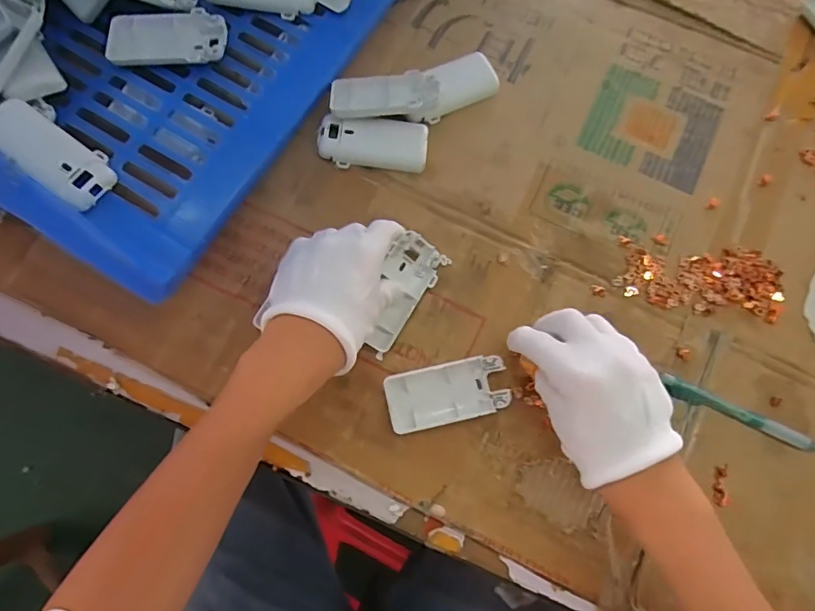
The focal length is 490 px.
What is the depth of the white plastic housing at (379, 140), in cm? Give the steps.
Opposite edges: (316, 140), (427, 148)
True size ≈ 9.9 cm
Size in pixels = √((427 - 316)² + (148 - 140)²) = 111 px
Depth = focal length · true size / size in pixels = 490 · 9.9 / 111 = 43.7 cm
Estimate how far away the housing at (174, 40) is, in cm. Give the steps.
Opposite edges: (107, 39), (227, 35)
True size ≈ 10.3 cm
Size in pixels = √((227 - 107)² + (39 - 35)²) = 120 px
Depth = focal length · true size / size in pixels = 490 · 10.3 / 120 = 42.1 cm
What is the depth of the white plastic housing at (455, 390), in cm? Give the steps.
Opposite edges: (389, 416), (509, 390)
True size ≈ 9.8 cm
Size in pixels = √((509 - 389)² + (416 - 390)²) = 123 px
Depth = focal length · true size / size in pixels = 490 · 9.8 / 123 = 39.0 cm
